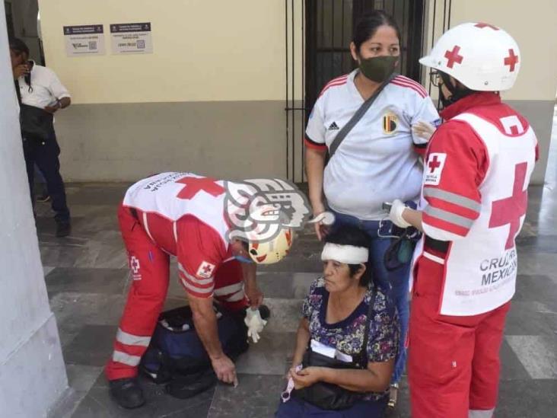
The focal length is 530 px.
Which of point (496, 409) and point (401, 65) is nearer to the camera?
point (496, 409)

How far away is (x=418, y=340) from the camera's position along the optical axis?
1812mm

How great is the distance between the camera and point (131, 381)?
2.49 metres

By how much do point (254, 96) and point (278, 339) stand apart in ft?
11.7

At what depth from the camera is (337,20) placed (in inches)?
229

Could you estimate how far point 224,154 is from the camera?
20.4 feet

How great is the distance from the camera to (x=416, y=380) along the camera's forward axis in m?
1.85

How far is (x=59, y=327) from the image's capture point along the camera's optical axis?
3.18 meters

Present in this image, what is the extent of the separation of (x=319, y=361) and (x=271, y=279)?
1638 mm

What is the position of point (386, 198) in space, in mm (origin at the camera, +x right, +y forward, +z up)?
(433, 2135, 43)

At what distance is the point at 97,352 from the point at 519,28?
508 centimetres

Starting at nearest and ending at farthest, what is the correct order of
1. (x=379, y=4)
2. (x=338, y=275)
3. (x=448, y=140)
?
(x=448, y=140) → (x=338, y=275) → (x=379, y=4)

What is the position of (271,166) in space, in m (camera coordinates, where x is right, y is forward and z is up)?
(-0.08, 6.20, 0.49)

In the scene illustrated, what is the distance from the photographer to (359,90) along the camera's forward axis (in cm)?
216

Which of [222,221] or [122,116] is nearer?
[222,221]

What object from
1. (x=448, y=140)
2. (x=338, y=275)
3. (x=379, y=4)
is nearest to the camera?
(x=448, y=140)

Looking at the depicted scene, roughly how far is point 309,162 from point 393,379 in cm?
106

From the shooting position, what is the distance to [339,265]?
2104mm

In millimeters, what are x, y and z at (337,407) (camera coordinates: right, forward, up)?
(241, 2182, -811)

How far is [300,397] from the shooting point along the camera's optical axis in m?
2.24

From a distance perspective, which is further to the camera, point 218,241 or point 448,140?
point 218,241

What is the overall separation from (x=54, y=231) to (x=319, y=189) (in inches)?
133

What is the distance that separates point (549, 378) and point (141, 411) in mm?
1949
